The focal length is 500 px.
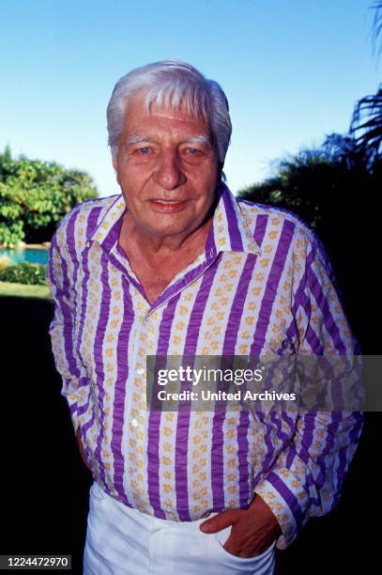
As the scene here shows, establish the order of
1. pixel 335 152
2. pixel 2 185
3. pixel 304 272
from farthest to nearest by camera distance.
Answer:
pixel 2 185, pixel 335 152, pixel 304 272

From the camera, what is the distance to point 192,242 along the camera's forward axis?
1518 millimetres

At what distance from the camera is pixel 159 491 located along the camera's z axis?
1.42 meters

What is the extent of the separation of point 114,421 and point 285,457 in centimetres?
52

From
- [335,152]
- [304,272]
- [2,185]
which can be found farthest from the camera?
[2,185]

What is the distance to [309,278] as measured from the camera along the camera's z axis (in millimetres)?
1392

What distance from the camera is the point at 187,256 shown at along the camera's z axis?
4.89 ft

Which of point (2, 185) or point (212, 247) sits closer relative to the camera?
point (212, 247)

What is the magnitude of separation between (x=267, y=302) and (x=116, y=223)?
58cm

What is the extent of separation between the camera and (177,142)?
1.39m

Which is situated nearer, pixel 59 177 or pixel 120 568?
pixel 120 568

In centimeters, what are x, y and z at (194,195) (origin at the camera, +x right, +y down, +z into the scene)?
(1, -26, 141)

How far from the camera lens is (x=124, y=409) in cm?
146

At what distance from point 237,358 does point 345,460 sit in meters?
0.51

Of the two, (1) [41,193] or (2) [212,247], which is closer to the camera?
(2) [212,247]

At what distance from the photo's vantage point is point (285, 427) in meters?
1.49

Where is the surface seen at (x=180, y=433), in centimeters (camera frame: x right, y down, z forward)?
(-3, 41, 140)

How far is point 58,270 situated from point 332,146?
861 cm

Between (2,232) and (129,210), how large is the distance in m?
16.7

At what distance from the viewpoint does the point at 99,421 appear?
1548 millimetres

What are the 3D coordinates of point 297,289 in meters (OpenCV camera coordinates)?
(0.30, 0.01, 1.39)

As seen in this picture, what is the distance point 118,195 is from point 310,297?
2.49 ft

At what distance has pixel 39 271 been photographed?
15922mm
